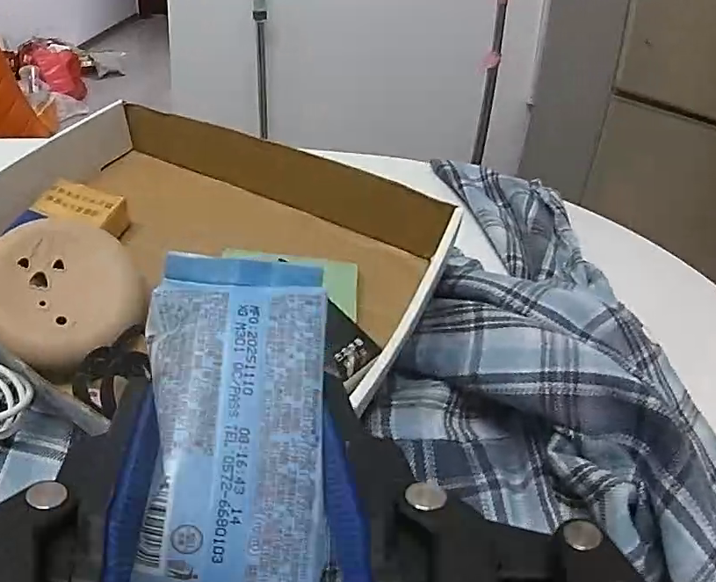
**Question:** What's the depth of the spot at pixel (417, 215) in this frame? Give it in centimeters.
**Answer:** Roughly 28.2 centimeters

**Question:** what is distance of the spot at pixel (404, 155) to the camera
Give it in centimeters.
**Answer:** Roughly 141.8 centimeters

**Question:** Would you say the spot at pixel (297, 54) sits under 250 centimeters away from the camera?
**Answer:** Yes

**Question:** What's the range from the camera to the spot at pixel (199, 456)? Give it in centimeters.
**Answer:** Roughly 9.6 centimeters

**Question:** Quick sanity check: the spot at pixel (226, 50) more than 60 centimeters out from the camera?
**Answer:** Yes

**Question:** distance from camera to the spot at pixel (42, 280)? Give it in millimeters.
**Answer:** Roughly 221 millimeters

